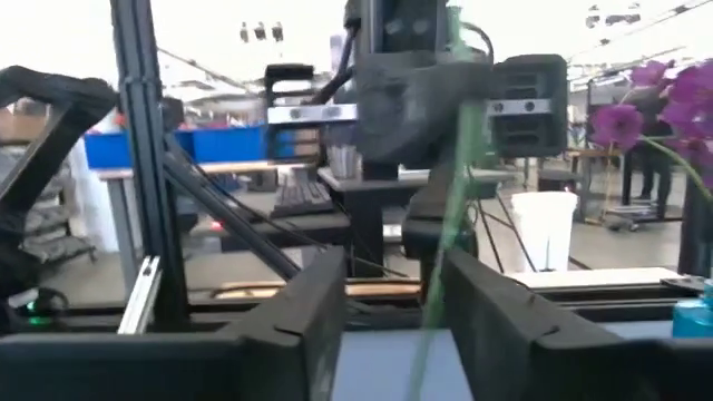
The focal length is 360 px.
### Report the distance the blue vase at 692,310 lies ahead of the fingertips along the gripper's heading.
It's 18.2cm.

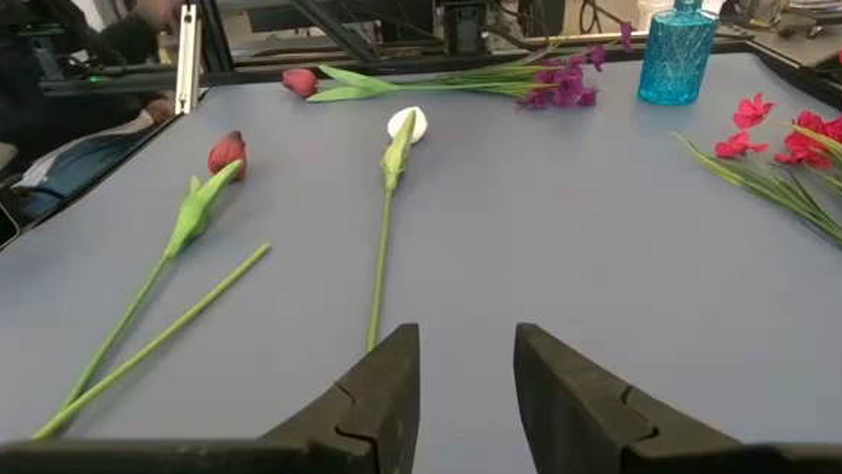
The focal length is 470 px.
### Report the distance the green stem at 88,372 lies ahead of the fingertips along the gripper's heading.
It's 12.0cm.

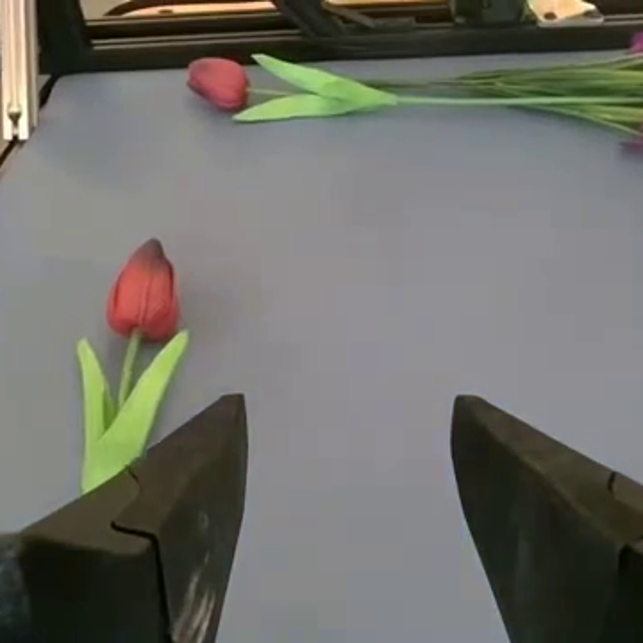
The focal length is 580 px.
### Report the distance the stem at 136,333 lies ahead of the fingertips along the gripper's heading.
It's 15.5cm.

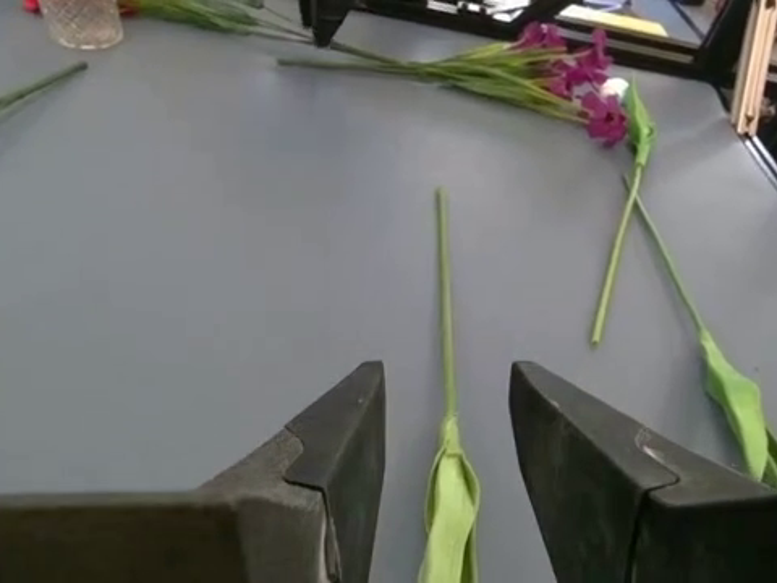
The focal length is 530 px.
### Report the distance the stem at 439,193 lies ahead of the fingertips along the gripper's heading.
It's 27.5cm.

